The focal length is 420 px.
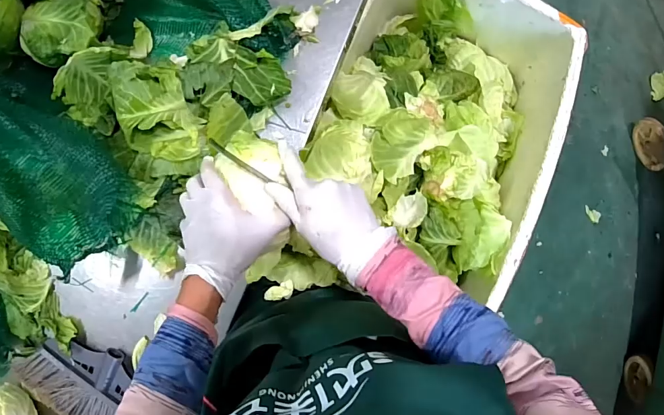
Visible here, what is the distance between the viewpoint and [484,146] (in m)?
0.724

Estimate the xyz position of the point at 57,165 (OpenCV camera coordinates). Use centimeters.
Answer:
(-34.3, -5.6, 43.6)

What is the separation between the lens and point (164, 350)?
12.91 inches

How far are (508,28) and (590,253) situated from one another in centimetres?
96.8

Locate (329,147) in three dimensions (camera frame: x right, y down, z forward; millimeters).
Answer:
(-2, -87, 605)

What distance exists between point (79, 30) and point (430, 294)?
1.839 feet

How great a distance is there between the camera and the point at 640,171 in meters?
1.351

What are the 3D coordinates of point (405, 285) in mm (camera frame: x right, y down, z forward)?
(70, 72, 378)

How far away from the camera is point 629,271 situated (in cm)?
133.8

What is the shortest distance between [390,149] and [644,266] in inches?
58.39

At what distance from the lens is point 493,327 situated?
1.140 ft

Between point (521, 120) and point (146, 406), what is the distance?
0.891 m

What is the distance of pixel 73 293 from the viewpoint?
1.817 ft

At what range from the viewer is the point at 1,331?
1.626 ft

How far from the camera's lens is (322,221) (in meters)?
0.401

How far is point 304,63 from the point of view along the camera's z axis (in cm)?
56.3

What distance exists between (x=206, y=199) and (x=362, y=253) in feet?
0.539

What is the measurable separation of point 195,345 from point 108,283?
0.989 feet
